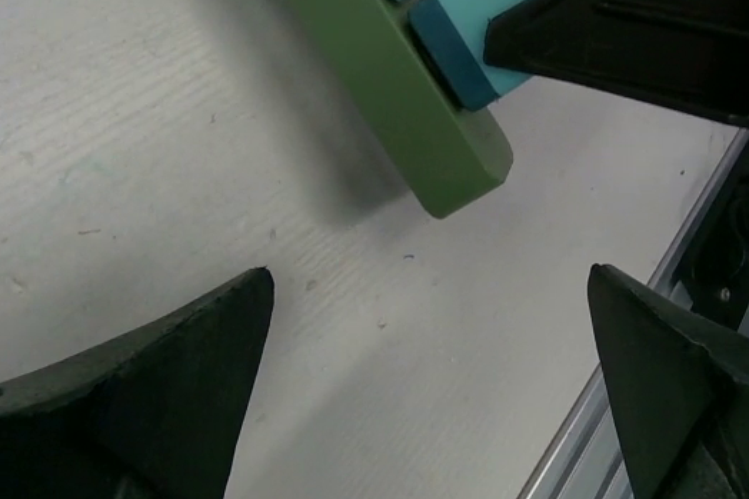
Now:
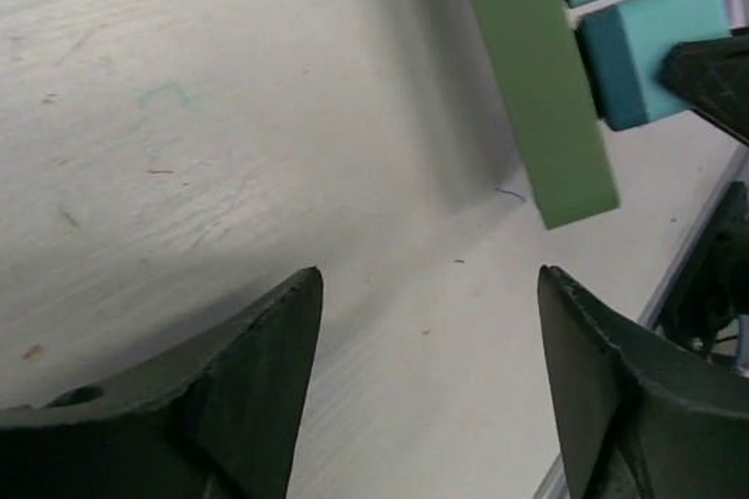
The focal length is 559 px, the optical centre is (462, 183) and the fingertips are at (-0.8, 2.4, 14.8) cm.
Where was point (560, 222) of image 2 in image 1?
[449, 209]
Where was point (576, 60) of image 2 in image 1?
[413, 56]
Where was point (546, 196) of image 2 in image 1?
[423, 187]
